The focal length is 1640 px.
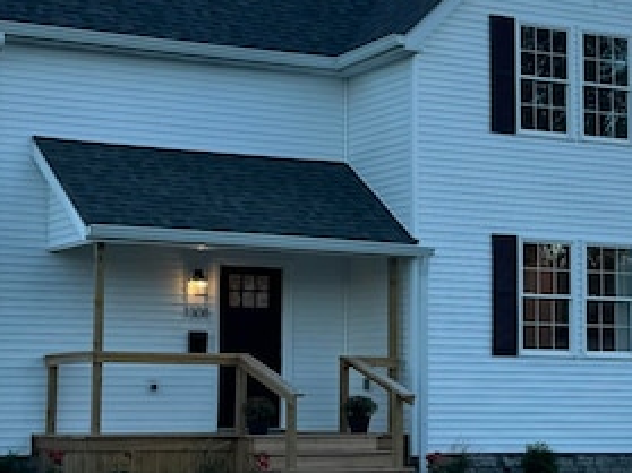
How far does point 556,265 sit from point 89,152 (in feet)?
19.4

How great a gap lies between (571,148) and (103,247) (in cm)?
623

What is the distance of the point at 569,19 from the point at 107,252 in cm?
651

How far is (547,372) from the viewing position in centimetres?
2006

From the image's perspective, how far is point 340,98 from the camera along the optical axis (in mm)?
21165

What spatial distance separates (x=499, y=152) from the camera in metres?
20.0

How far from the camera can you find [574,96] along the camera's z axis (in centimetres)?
2059

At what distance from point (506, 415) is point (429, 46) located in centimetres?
454

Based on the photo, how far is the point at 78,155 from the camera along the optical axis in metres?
18.8

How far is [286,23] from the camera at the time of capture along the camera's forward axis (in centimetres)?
2110

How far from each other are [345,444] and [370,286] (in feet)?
8.72

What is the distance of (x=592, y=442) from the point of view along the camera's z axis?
2030 cm

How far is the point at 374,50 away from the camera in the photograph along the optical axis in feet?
65.3

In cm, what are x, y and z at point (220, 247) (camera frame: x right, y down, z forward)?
(-108, 13, 1874)

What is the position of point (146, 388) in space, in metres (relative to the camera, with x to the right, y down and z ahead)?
(-1.96, 1.75, 19.11)

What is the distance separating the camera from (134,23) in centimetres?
1955

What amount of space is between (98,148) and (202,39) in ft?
6.23

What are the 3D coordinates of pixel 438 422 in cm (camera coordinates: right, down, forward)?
(143, 217, 1925)
